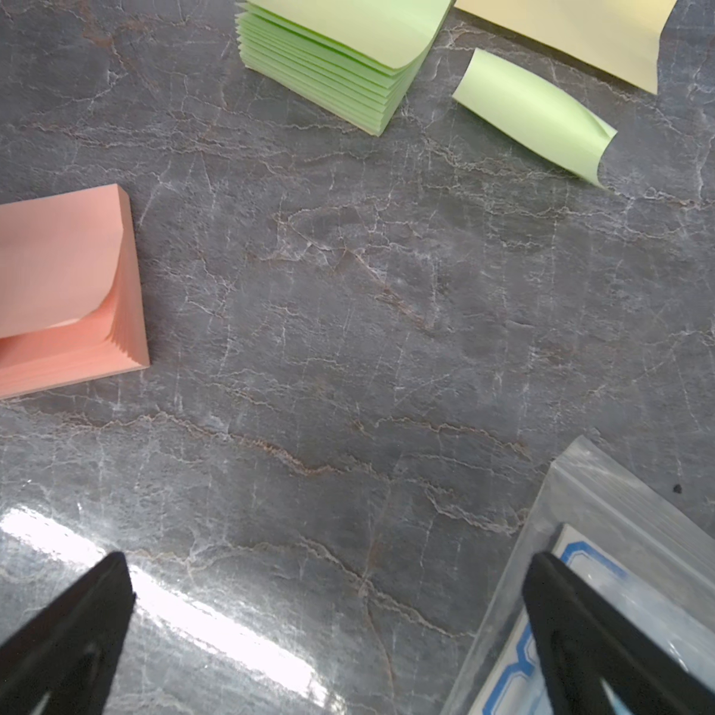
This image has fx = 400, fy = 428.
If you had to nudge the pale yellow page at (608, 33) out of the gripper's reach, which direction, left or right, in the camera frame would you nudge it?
right
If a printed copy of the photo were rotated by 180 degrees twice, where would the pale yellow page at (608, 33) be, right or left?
right
